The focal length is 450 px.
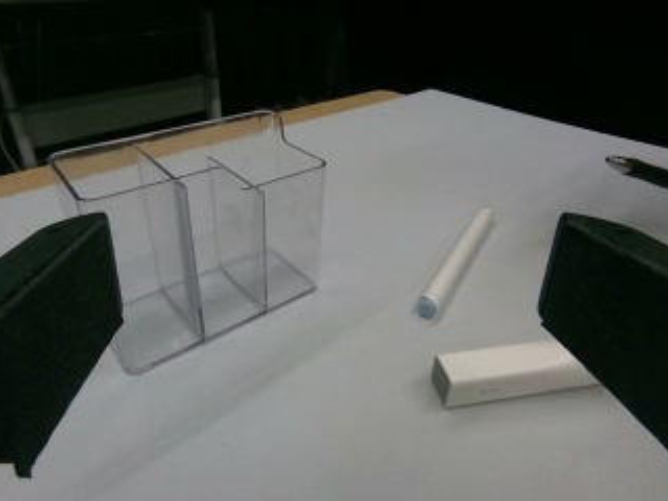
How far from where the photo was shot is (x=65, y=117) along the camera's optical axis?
157.3 centimetres

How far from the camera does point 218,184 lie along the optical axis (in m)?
0.20

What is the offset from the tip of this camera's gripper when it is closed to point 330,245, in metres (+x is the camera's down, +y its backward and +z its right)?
(0.001, -0.234, 0.001)

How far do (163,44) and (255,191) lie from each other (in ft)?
6.97

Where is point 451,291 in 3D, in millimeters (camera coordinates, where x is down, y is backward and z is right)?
(27, -304, 77)

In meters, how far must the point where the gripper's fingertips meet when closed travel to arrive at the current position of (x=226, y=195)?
0.12

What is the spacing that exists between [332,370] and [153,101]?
5.924ft

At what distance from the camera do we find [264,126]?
273mm

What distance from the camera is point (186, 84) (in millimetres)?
1811

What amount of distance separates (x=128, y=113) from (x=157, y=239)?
5.822ft

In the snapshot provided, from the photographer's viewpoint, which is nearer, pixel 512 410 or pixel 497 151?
pixel 512 410

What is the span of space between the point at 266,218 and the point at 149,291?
6.9cm

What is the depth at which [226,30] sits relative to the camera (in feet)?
7.47

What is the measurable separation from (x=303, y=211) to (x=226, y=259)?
51 mm

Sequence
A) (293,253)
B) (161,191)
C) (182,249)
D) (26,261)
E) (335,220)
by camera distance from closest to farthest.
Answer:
(26,261)
(161,191)
(182,249)
(293,253)
(335,220)

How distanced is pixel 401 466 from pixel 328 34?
65.64 inches

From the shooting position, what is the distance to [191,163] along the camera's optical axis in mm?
254

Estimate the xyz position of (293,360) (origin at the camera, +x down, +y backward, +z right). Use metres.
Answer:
(0.059, -0.245, -0.022)

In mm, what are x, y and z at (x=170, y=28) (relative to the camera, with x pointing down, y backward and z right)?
(-983, -1940, -724)

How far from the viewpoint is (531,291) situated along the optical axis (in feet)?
1.01

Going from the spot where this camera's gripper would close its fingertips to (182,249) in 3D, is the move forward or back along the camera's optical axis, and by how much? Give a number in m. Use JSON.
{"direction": "forward", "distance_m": 0.101}

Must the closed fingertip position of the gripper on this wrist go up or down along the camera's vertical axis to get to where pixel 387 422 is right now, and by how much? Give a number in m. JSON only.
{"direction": "down", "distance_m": 0.086}

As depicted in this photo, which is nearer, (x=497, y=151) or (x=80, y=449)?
(x=80, y=449)

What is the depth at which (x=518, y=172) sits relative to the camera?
1.539 ft

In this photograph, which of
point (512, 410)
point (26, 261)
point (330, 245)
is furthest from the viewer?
point (330, 245)

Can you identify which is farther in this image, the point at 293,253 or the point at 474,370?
the point at 293,253

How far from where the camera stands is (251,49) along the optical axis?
243.1 centimetres
